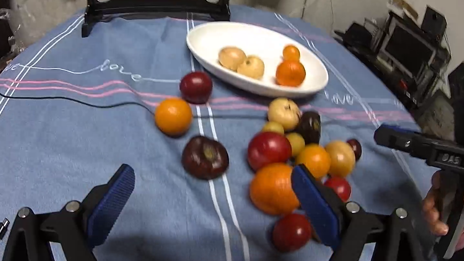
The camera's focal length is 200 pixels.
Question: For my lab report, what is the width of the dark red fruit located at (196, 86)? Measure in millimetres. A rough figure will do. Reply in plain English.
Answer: It's about 39mm across.

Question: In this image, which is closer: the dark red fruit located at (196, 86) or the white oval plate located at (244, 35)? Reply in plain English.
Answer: I'd say the dark red fruit.

